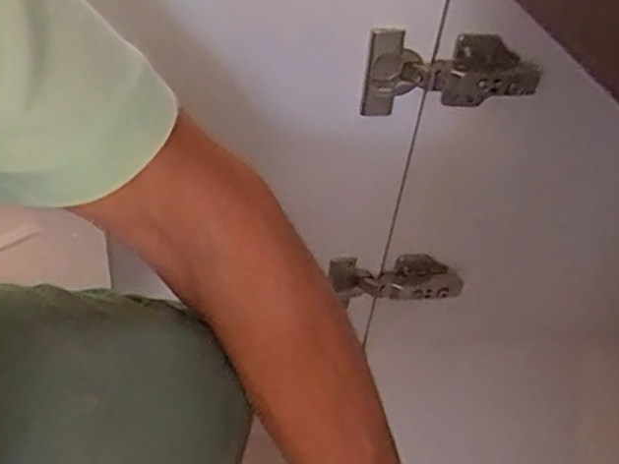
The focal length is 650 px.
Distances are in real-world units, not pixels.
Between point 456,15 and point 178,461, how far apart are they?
1.292ft

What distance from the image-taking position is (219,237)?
27.4 cm

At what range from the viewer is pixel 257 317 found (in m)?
0.282

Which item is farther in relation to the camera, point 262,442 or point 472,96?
point 262,442

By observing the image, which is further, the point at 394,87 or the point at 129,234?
the point at 394,87

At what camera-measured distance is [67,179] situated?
0.791 feet

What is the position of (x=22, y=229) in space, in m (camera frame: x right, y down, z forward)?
(-0.389, -0.003, 0.868)

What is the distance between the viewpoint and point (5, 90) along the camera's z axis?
0.215 metres

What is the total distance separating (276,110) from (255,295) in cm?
25.8

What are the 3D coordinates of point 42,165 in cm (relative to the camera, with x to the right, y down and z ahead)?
(-9.8, -2.4, 23.6)

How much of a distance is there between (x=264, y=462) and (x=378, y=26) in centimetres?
39.6

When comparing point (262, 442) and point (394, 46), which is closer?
point (394, 46)

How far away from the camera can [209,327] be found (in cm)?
30.2

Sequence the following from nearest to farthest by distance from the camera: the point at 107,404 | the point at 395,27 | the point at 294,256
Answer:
the point at 107,404
the point at 294,256
the point at 395,27

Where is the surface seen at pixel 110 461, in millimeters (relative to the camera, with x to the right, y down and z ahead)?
(-80, 92, 259)

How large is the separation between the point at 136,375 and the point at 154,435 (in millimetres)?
25

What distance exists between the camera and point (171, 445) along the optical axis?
0.259m

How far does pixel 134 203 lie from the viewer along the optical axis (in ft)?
0.857

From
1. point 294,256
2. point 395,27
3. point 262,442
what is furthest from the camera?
point 262,442

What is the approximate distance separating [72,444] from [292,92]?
31.3 cm

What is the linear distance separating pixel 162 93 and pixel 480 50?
28.9 centimetres

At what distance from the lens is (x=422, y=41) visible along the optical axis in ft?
1.439

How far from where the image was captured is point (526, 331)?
0.699m
